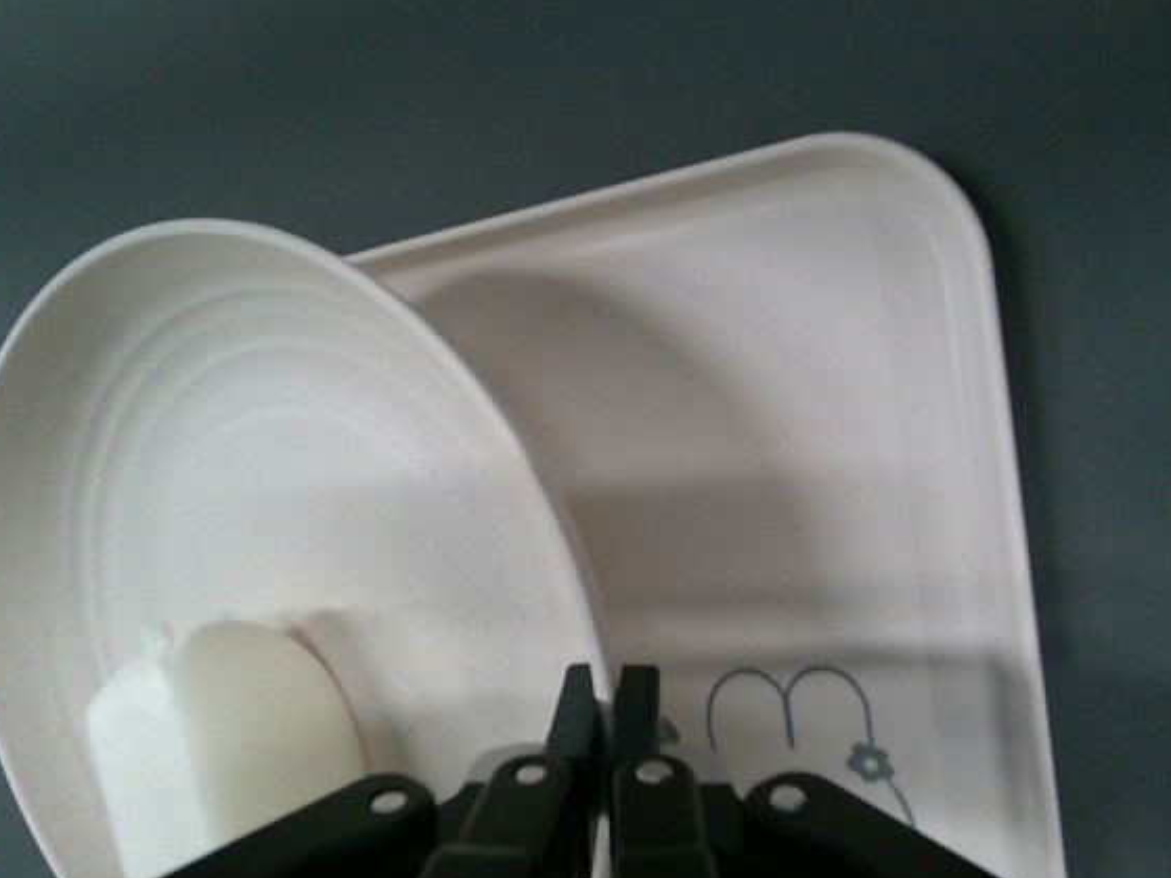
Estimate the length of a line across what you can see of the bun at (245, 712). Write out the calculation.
Actual size ~ 6.0 cm
Edges: (99, 784), (329, 672)
Size in pixels = sqrt((329 - 99)**2 + (784 - 672)**2) = 256 px
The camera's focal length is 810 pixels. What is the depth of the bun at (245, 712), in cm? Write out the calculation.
Depth = focal length * actual size / size in pixels = 810 * 6.0 / 256 = 19.0 cm
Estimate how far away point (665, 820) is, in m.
0.109
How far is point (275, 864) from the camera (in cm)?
10.0
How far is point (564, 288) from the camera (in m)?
0.216
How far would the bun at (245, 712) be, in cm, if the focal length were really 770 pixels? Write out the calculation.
Depth = focal length * actual size / size in pixels = 770 * 6.0 / 256 = 18.0 cm
